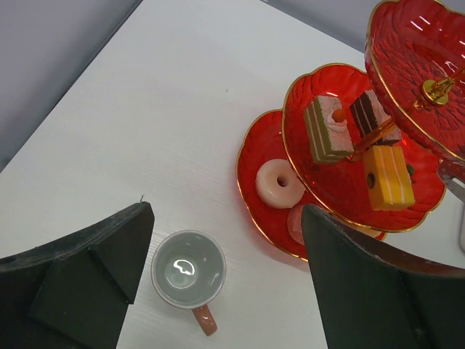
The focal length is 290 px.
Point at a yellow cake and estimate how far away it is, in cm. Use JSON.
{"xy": [386, 174], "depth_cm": 29.1}
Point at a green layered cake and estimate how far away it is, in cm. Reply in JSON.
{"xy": [328, 134], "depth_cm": 28.5}
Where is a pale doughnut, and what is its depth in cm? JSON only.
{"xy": [280, 188], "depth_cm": 38.1}
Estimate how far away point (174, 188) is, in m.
0.38
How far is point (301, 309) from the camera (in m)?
0.36
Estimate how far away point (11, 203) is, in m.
0.33
